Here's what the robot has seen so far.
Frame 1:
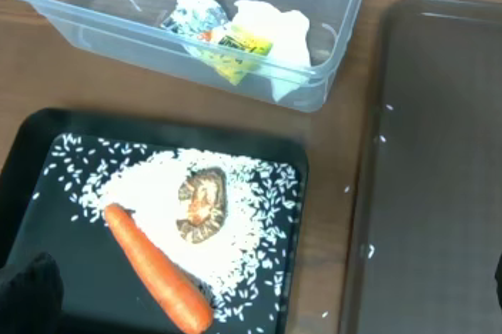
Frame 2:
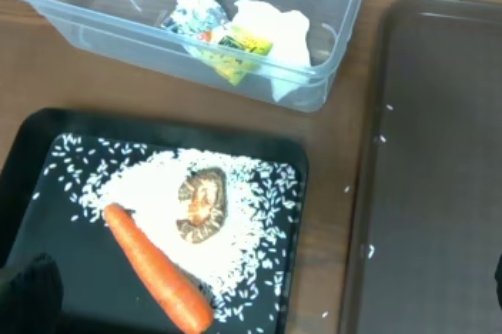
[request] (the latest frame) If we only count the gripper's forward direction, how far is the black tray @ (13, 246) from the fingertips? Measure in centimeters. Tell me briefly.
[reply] 24.6cm forward.
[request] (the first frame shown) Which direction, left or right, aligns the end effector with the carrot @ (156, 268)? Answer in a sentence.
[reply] I'm going with left.
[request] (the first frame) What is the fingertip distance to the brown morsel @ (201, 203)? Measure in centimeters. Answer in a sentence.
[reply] The gap is 31.7cm.
